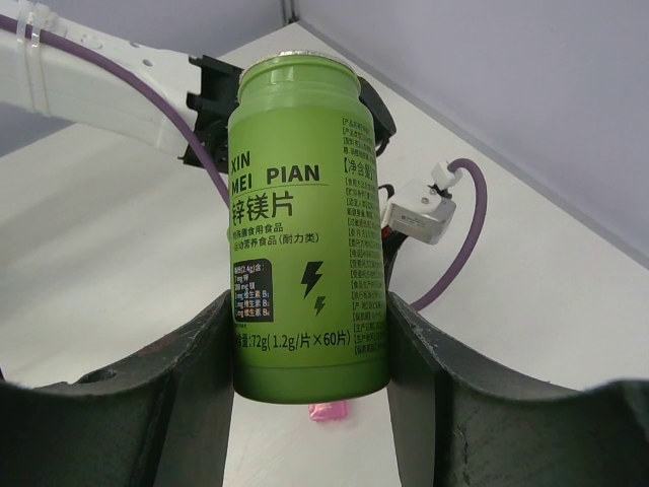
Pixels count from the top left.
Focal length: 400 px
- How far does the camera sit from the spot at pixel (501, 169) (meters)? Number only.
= 0.610
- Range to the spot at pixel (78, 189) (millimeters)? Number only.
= 608
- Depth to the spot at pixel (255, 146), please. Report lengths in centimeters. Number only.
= 11.5
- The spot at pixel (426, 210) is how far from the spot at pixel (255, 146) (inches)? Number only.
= 8.5
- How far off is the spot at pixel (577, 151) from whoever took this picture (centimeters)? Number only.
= 53.0
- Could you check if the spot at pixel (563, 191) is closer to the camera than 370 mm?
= No.
